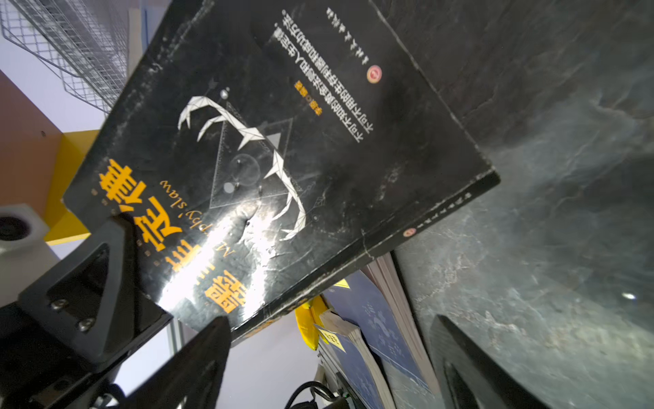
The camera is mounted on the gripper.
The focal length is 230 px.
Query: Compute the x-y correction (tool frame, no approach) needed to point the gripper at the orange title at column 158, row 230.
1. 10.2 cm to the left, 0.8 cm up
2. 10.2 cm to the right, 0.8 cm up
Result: 1.
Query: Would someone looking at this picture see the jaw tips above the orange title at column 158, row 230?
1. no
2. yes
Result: 1.
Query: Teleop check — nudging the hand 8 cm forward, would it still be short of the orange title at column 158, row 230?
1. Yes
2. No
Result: 2.
